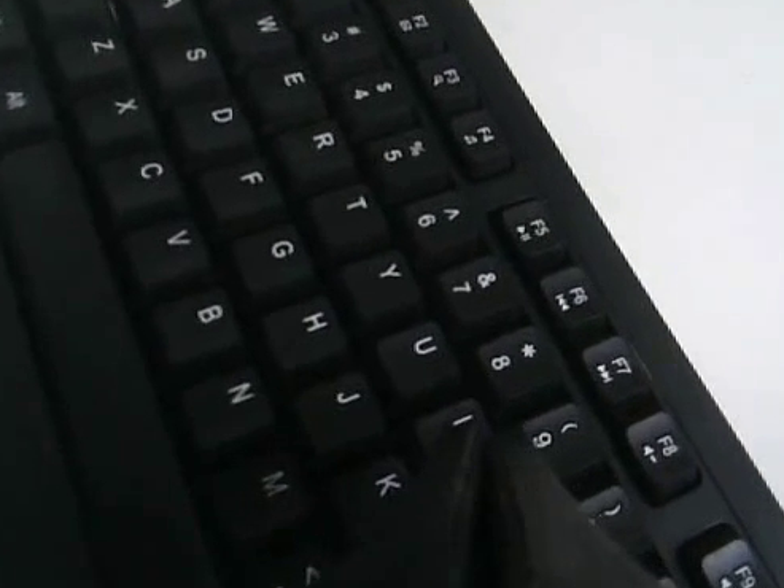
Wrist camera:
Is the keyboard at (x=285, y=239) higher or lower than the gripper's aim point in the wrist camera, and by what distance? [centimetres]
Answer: Shift 2.8 cm up to line up.
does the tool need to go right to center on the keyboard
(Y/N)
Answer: N
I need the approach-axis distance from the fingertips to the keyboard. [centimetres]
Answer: 6.5 cm in the pointing direction.
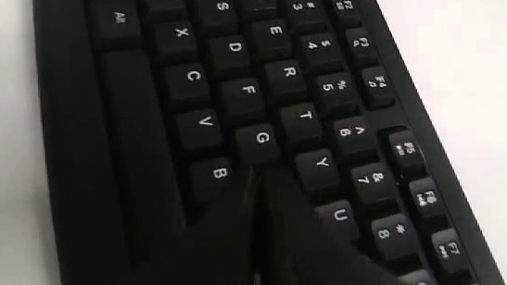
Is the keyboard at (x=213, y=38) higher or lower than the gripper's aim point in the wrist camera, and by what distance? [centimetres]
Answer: Shift 3.2 cm up to line up.
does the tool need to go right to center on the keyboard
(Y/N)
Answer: N
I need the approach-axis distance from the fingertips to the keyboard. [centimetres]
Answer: 7.4 cm in the pointing direction.
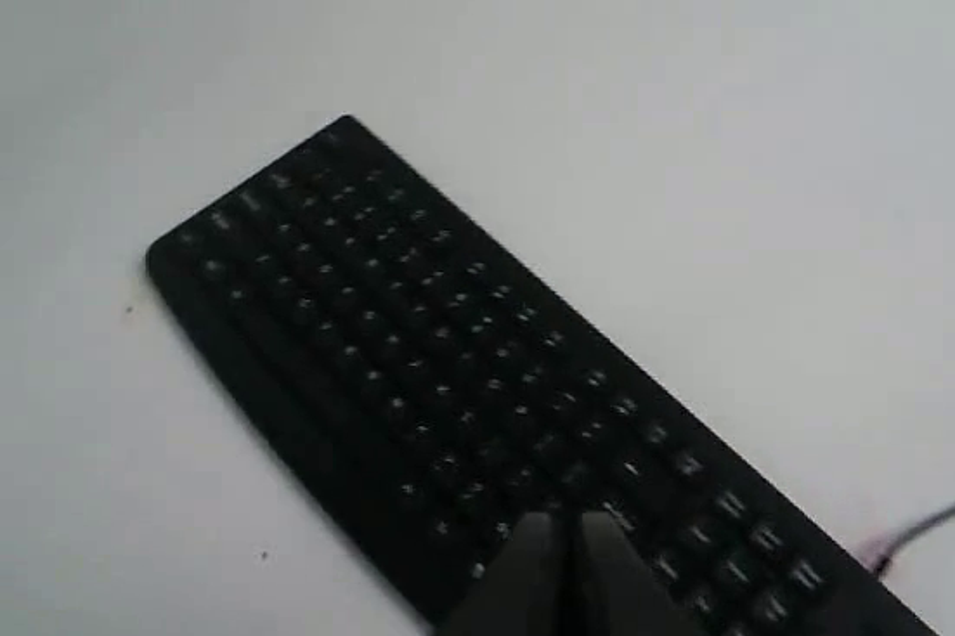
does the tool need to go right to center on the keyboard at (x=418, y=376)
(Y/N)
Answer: N
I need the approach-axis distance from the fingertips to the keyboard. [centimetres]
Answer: 26.9 cm in the pointing direction.
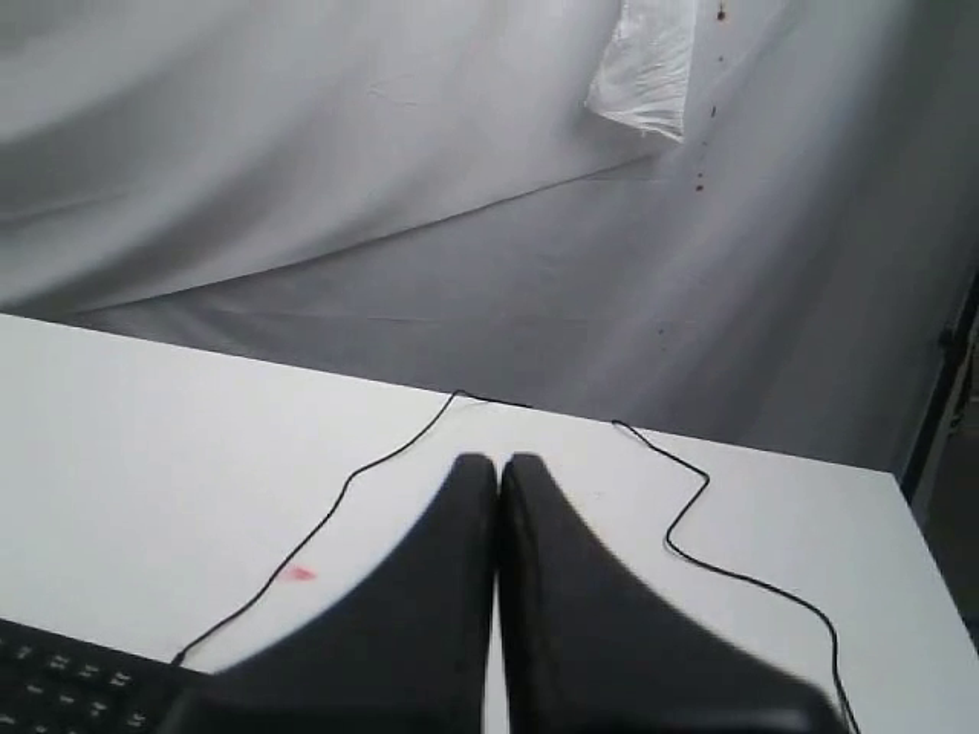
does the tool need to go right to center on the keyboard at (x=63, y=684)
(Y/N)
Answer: N
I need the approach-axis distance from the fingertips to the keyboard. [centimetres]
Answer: 22.4 cm in the pointing direction.
